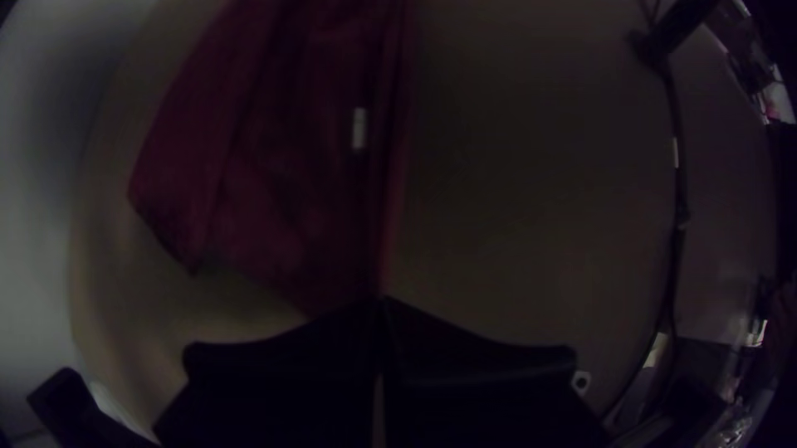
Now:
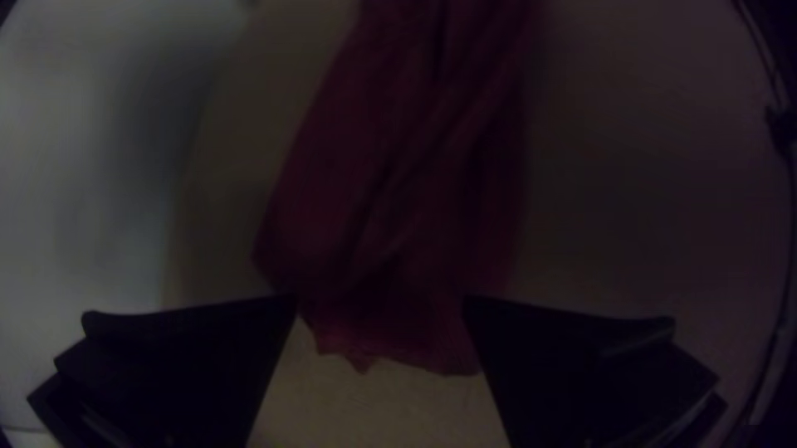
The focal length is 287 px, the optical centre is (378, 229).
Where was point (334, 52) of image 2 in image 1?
[208, 22]
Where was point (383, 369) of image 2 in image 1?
[216, 266]
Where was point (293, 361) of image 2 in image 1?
[156, 282]
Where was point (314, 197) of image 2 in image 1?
[173, 129]
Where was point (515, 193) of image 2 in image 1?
[311, 94]
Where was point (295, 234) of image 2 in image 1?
[158, 161]
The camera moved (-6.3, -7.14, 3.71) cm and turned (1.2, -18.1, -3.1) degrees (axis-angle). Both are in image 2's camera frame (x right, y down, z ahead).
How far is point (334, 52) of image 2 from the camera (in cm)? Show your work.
In image 1: (208, 22)
Lens distortion: too large to triangulate
Estimated depth ≈ 24.4 cm
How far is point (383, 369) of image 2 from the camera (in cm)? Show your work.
In image 1: (216, 266)
Lens distortion: too large to triangulate
Estimated depth ≈ 18.7 cm
